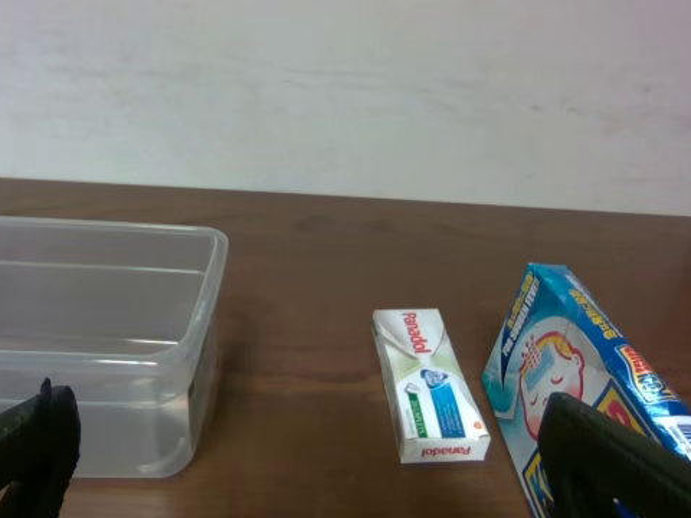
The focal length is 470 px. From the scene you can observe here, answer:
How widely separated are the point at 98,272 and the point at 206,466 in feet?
0.500

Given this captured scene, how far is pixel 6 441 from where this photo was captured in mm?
69

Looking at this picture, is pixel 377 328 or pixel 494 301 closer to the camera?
pixel 377 328

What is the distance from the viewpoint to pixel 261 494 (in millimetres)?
256

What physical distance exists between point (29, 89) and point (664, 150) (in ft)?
2.572

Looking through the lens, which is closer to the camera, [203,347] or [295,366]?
[203,347]

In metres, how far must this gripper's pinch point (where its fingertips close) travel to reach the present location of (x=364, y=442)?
0.215

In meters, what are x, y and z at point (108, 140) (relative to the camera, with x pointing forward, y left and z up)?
(0.560, 0.296, 0.149)

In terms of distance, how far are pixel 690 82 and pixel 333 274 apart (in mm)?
484

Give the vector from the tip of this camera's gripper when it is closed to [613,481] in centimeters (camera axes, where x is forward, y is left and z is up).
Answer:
(-1.7, -5.1, -0.1)

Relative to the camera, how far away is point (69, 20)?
0.489 meters

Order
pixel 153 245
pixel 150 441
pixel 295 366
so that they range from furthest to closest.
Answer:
pixel 295 366 → pixel 153 245 → pixel 150 441

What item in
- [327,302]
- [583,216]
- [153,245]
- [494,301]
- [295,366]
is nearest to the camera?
[153,245]

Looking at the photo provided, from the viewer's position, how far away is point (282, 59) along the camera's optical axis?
0.527 m

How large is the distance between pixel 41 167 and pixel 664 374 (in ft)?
2.300

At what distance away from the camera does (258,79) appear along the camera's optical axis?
53.6 cm

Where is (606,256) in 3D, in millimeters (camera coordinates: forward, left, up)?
(541, -290, 3)

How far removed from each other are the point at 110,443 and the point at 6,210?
401mm

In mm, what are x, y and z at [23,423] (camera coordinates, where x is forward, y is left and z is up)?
(73, 54, -28)

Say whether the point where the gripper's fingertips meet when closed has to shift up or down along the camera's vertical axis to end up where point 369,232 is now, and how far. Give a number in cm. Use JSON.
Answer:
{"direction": "up", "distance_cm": 6.5}

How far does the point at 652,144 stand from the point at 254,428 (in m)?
0.598

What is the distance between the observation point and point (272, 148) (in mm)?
581

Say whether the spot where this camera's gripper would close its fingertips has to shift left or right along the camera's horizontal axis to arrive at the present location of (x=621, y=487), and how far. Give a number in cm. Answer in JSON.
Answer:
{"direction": "right", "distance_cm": 5.1}

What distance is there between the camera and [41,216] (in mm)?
496

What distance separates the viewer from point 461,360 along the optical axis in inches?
14.48

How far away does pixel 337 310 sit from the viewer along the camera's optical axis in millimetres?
408

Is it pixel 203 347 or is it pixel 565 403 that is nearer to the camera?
pixel 565 403
